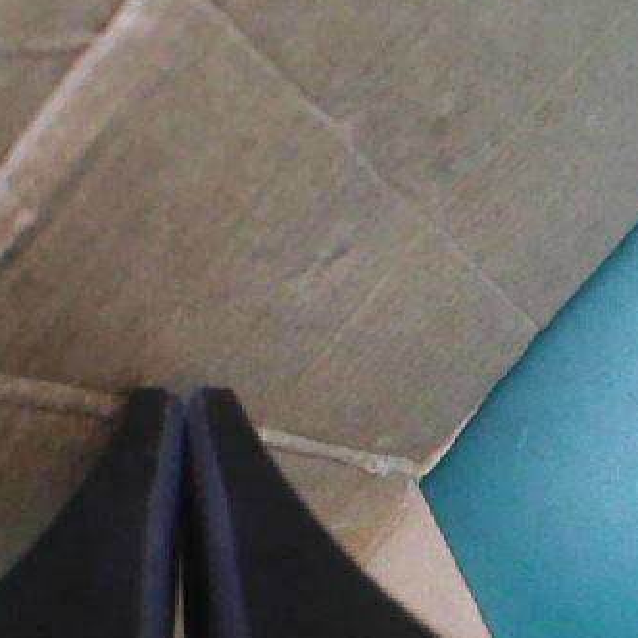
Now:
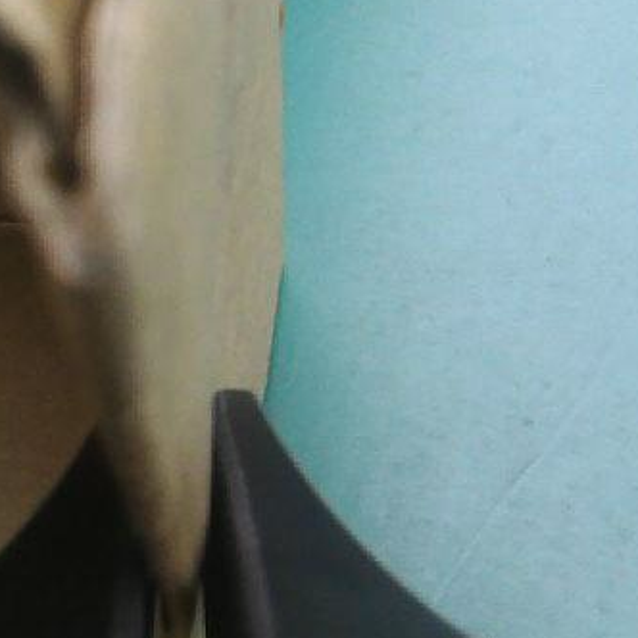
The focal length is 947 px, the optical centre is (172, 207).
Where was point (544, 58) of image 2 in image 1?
out of view
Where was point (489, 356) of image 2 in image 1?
out of view
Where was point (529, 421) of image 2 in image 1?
out of view
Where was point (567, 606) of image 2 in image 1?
out of view
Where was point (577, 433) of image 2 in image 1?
out of view
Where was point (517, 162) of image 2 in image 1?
out of view
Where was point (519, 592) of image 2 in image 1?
out of view
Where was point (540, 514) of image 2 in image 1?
out of view
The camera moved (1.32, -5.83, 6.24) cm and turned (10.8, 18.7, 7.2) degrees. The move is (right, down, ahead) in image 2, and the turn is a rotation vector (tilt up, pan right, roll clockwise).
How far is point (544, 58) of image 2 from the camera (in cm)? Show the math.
In image 1: out of view, so can't triangulate
Depth by eye ≈ 25.2 cm
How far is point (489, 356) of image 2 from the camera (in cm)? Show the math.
In image 1: out of view, so can't triangulate
Depth by eye ≈ 22.0 cm
